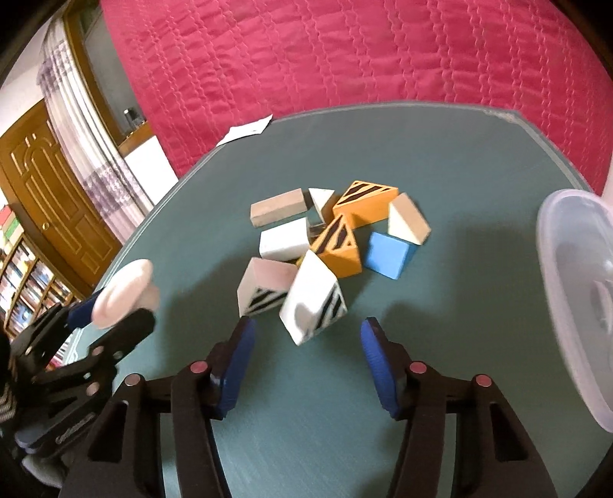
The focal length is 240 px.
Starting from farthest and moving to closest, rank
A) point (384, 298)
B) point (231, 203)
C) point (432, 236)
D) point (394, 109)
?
point (394, 109)
point (231, 203)
point (432, 236)
point (384, 298)

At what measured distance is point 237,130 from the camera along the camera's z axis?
54.2cm

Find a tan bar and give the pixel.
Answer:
(279,207)

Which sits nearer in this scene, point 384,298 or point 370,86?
point 384,298

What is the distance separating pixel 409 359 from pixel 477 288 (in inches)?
3.68

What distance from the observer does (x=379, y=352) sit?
0.085 metres

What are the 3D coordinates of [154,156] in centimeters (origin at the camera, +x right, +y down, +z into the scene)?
(-102.3, -69.0, 123.4)

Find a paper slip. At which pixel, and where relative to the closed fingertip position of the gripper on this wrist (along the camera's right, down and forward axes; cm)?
[249,130], offset (-14.3, -35.7, 38.3)

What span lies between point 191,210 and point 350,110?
369 mm

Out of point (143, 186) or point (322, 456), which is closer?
point (322, 456)

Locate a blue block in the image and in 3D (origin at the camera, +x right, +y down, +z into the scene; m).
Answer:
[390, 254], at (0.057, -0.003, 0.156)

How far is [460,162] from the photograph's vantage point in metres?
0.219

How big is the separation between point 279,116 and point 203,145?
32.7 centimetres

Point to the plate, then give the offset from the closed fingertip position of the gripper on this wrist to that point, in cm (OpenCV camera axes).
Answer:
[126, 293], offset (-12.4, -1.3, -0.3)

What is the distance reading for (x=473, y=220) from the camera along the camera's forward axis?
0.544ft

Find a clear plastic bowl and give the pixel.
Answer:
[574,287]

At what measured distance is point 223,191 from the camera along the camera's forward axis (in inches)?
13.37

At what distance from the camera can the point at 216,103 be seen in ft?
1.829

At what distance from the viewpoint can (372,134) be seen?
1.042 feet

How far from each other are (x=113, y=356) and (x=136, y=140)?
1738 mm

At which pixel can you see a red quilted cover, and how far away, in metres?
(345,58), 0.367 metres

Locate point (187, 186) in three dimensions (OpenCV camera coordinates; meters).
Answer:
(-0.243, -0.149, 0.423)

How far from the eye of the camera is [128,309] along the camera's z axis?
116mm
